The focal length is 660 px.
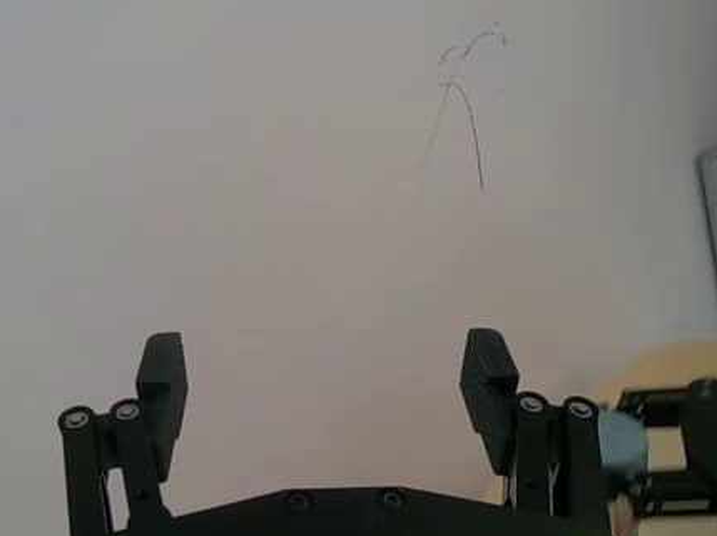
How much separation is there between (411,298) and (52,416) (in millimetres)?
318

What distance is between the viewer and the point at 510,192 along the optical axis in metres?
0.667

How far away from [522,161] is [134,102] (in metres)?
0.408

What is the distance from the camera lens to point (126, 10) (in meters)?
0.397

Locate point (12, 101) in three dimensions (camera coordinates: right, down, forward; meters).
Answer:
(-0.192, -0.093, 0.356)

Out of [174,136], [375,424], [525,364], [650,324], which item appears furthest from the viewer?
[650,324]

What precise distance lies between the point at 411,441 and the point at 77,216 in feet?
1.149

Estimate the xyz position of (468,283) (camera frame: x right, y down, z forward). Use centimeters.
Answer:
(10.5, 1.5, 63.9)

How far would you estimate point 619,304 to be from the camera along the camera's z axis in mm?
815

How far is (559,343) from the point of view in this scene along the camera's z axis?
2.411 ft

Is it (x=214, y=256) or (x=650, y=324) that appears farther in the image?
(x=650, y=324)

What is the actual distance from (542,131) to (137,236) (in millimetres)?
456

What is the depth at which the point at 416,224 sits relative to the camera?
0.586 meters

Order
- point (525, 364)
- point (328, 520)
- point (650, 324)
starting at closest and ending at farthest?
point (328, 520) → point (525, 364) → point (650, 324)

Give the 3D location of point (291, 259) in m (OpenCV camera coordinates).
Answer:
(-0.050, -0.006, 0.492)

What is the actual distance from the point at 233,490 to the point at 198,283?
15.3 cm

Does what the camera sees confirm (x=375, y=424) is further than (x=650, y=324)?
No

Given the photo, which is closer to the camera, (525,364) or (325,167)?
(325,167)

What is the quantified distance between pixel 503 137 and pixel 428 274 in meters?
0.164

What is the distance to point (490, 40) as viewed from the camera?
0.638 meters

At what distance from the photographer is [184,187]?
1.409ft

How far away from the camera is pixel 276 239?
1.579 feet

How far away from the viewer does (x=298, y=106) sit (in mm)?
489
